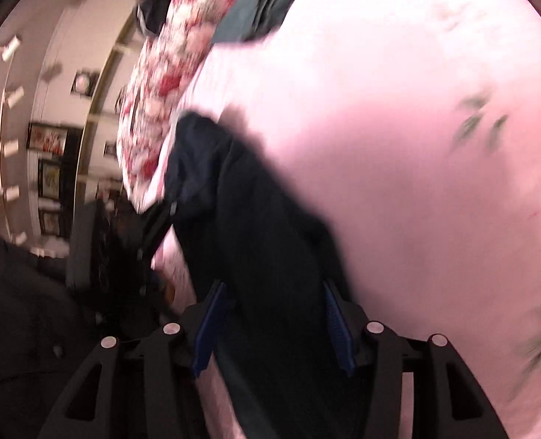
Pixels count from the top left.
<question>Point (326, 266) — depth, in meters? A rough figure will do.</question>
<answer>Close to 0.12 m.</answer>
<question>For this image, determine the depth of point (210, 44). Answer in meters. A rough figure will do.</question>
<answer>Roughly 0.45 m.</answer>
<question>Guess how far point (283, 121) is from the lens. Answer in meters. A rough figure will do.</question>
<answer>Around 0.17 m.</answer>
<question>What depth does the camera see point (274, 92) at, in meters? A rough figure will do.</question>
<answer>About 0.19 m.</answer>
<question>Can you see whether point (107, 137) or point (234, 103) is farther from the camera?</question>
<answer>Point (107, 137).</answer>
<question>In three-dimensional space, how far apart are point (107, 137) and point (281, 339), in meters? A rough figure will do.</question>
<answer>Straight line: 3.16 m.</answer>
